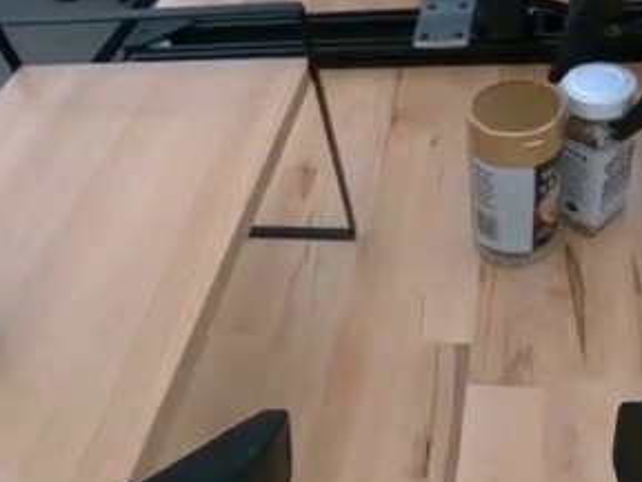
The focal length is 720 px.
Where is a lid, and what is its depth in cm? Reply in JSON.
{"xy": [600, 85], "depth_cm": 43.5}
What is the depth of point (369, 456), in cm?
41.6
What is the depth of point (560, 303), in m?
0.472
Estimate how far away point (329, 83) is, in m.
0.676
